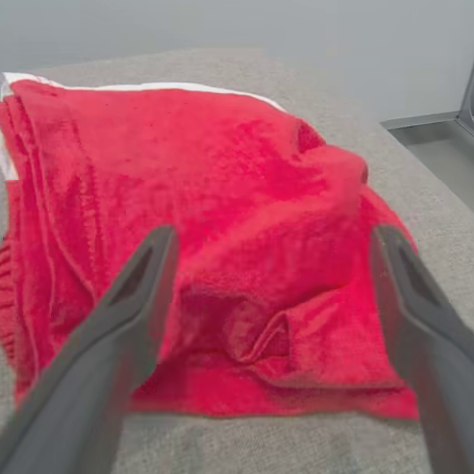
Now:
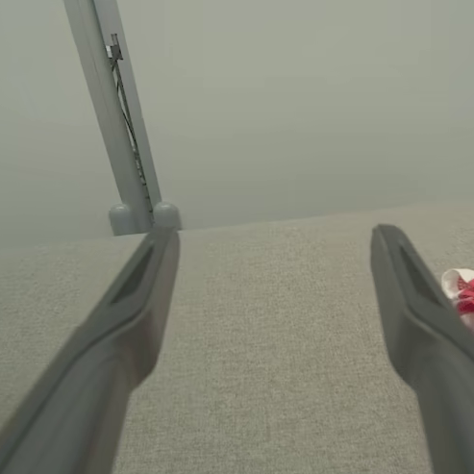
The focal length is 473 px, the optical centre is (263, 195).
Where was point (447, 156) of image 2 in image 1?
[200, 21]
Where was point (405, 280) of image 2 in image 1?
on the gripper
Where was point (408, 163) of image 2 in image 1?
[158, 30]
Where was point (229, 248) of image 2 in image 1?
out of view
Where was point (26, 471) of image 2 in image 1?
on the gripper
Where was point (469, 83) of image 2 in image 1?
out of view
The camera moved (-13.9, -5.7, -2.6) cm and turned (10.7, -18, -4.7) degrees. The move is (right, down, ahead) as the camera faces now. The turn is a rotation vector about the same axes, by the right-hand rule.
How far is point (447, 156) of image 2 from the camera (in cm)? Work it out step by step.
In image 1: (200, 21)
Lens distortion: small
Corrected for the turn = (200, 21) rotated by (-10.7, 18, 4.7) degrees = (360, 117)
Parallax in x = 360 - 447 = -87 px
Pixels from centre = 360 - 263 = 97 px
Depth = (focal length × move right - pixels from centre × move ahead) / parallax = (473 × (-13.9) - 97 × (-2.6)) / (-87) = (-6574.7 - (-252.2)) / (-87) = -6322.5 / (-87) = 72.7 cm
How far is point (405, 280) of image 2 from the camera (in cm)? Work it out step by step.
In image 1: it moves with the camera, so can't triangulate
Depth ≈ 8.8 cm
